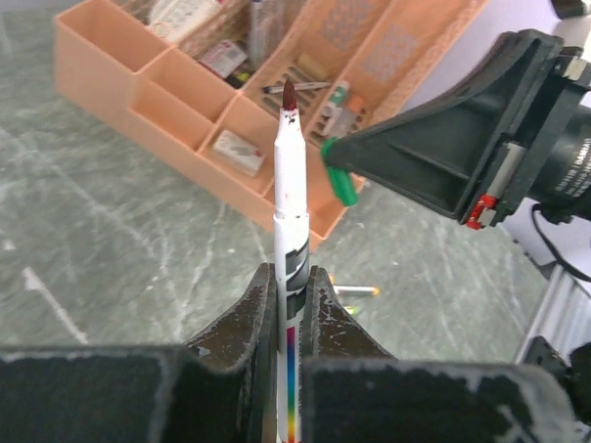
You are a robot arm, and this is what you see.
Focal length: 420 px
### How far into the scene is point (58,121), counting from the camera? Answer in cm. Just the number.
43.6

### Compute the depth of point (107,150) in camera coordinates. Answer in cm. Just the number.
44.6

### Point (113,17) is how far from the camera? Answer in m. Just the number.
0.425

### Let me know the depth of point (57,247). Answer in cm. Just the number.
37.8

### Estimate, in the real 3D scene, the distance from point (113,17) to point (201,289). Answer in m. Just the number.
0.283

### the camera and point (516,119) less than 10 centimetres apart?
no

